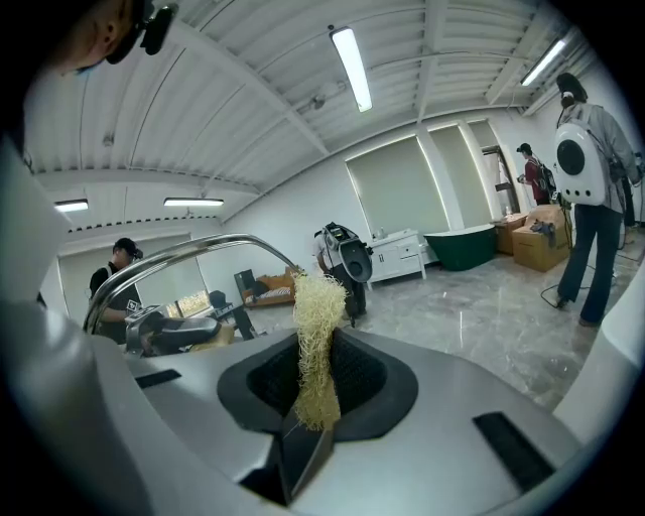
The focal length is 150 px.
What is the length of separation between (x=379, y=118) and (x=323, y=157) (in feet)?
4.294

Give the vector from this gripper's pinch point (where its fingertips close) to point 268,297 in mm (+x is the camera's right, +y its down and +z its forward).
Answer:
(-1182, 895, 3095)

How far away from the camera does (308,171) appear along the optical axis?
312.2cm

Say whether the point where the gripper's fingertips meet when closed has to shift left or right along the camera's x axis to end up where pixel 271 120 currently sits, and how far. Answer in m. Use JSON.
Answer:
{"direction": "left", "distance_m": 0.689}

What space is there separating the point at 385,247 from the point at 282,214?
7.978ft

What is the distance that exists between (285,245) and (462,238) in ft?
11.272

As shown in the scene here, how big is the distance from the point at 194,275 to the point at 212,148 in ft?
10.980

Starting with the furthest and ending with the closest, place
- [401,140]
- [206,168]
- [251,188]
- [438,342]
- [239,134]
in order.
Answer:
[251,188] → [401,140] → [206,168] → [239,134] → [438,342]

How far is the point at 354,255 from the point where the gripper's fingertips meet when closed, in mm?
1492

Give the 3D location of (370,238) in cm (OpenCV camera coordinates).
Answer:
(95.1, -33.0, 294.3)

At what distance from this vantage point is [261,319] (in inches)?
107.19

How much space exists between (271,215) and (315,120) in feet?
7.667

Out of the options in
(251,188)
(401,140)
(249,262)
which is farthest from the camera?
(249,262)

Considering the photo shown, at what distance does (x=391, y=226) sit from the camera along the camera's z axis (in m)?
2.795

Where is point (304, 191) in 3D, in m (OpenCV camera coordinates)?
(-0.390, -1.399, 3.233)

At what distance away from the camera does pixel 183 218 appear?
3.217 meters

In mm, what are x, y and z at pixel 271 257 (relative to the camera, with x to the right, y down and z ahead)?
(-1312, 66, 3824)

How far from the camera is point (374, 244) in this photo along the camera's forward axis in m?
2.392

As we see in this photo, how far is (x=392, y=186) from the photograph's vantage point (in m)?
2.650

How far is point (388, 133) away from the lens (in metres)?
2.424

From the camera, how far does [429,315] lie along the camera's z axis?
1.328 m

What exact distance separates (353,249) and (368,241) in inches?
60.29

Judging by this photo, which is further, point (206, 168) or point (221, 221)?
point (221, 221)

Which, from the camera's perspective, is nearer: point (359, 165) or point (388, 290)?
point (388, 290)

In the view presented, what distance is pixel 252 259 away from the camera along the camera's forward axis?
4.089m

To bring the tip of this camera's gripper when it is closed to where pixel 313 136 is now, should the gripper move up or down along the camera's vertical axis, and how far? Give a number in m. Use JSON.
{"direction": "up", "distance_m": 1.950}

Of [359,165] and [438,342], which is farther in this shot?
[359,165]
